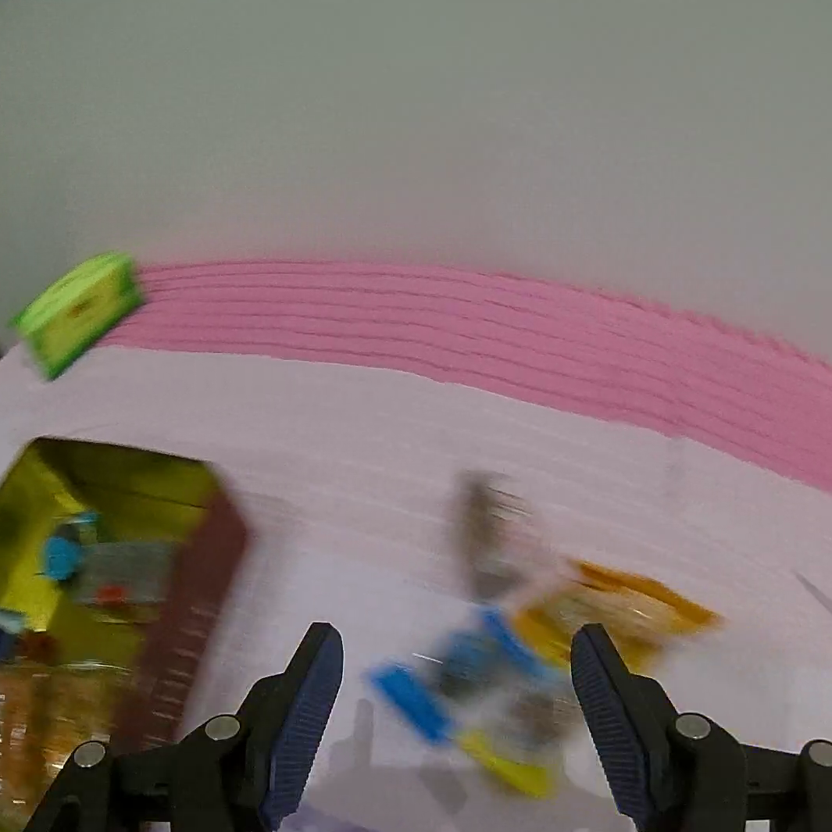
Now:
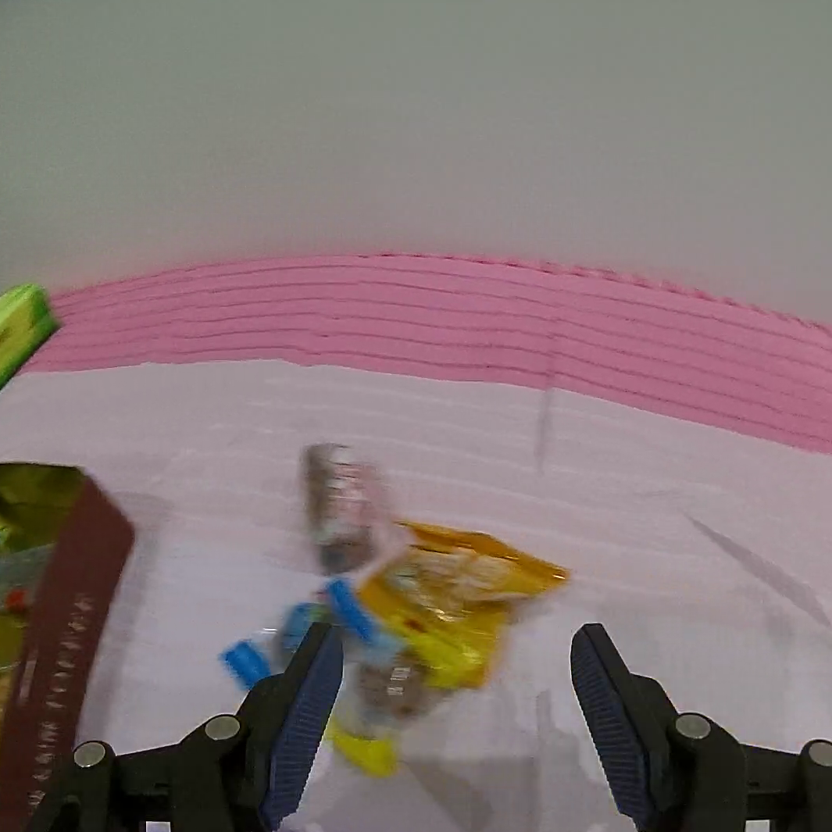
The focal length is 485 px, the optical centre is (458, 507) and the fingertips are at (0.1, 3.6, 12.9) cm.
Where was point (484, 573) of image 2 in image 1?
[645, 614]
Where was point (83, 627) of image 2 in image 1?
[200, 634]
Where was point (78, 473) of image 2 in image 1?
[201, 467]
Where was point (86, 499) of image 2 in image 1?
[207, 495]
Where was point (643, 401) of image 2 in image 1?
[754, 456]
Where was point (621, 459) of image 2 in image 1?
[739, 512]
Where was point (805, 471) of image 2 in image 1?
out of view
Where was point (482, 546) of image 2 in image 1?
[646, 588]
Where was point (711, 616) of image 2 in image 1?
[810, 666]
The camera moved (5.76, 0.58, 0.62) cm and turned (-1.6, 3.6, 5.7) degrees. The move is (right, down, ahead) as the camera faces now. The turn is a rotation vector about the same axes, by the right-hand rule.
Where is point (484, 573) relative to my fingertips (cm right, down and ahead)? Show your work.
Match in image 1: (645, 614)
Lens distortion: too large to triangulate
Depth ≈ 17.4 cm
Right of the camera = (x - centre x) * depth / focal length = (484 - 458) * 17.4 / 485 = 0.9 cm
Down from the camera = (y - centre y) * depth / focal length = (573 - 507) * 17.4 / 485 = 2.4 cm
From the fingertips = (right, down, depth) - fingertips = (0.9, 2.4, 17.4) - (0.1, 3.6, 12.9) = (0.8, -1.2, 4.5) cm
Between the fingers? no
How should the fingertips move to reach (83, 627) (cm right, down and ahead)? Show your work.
Match in image 1: (200, 634)
Lens distortion: too large to triangulate
Depth ≈ 17.2 cm
Right of the camera ≈ -17.7 cm
Down from the camera ≈ 5.7 cm
From the fingertips = (right, down, depth) - fingertips = (-17.7, 5.7, 17.2) - (0.1, 3.6, 12.9) = (-17.8, 2.1, 4.3) cm
Between the fingers? no
